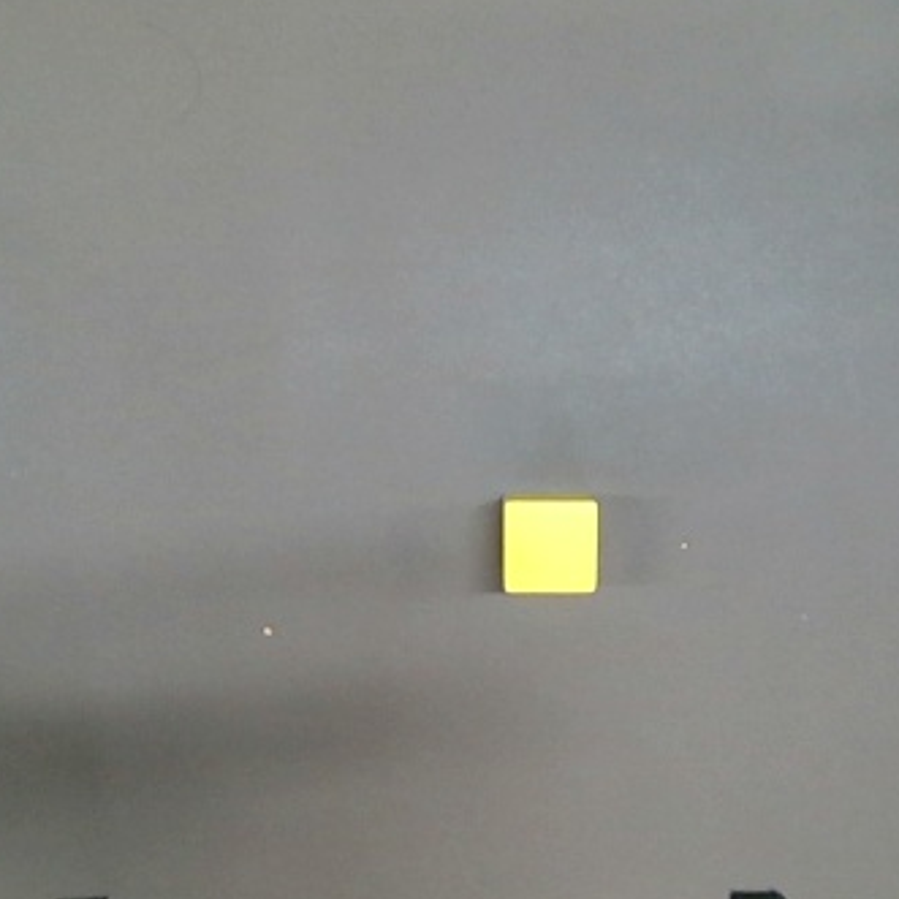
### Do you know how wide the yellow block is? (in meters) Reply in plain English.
Close to 0.052 m.

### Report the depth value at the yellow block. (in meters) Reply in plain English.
About 0.572 m from the camera.

